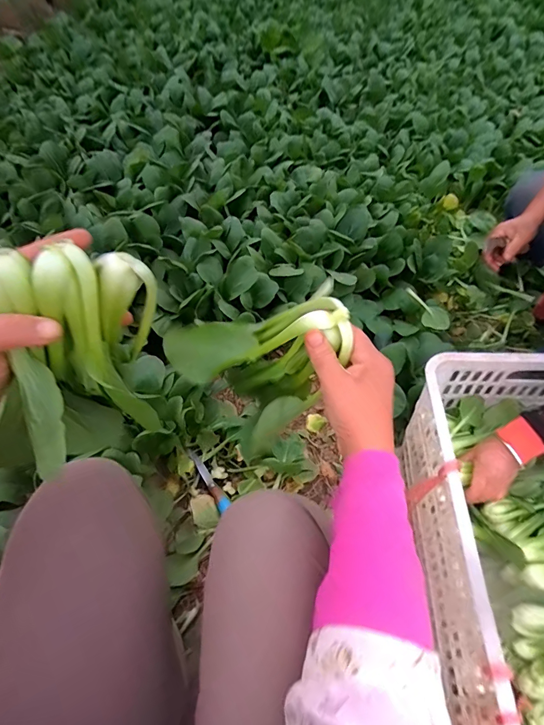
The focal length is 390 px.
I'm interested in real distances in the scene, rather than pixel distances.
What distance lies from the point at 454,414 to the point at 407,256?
0.505 metres

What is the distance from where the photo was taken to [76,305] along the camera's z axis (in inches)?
9.94

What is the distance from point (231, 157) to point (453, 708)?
137.3cm

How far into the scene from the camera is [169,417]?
75.3 centimetres

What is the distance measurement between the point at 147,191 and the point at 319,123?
752 millimetres

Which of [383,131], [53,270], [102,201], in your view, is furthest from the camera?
[383,131]

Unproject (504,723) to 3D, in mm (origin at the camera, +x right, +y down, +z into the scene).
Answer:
(224, 348, 380)

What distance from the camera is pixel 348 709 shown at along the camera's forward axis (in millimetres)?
209

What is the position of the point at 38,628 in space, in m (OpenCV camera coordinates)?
(-0.224, 0.256, 0.379)

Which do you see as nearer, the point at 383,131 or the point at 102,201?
the point at 102,201

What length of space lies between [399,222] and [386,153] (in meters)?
0.428

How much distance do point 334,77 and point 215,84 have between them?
20.22 inches

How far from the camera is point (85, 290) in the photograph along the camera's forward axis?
255 mm

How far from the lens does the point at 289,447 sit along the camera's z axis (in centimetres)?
82.4

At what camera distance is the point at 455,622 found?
542mm

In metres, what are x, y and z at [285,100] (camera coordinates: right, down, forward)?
(0.053, -1.053, 1.581)

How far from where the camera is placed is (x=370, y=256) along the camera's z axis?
3.465 ft

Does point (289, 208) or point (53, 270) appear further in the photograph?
point (289, 208)

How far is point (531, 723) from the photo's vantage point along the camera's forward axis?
1.597ft

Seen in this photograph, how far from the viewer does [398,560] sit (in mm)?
271

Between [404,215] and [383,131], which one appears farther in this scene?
[383,131]

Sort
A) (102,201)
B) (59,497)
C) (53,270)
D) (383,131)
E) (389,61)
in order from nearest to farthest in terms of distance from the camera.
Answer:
(53,270), (59,497), (102,201), (383,131), (389,61)

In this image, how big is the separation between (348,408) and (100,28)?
6.952 ft
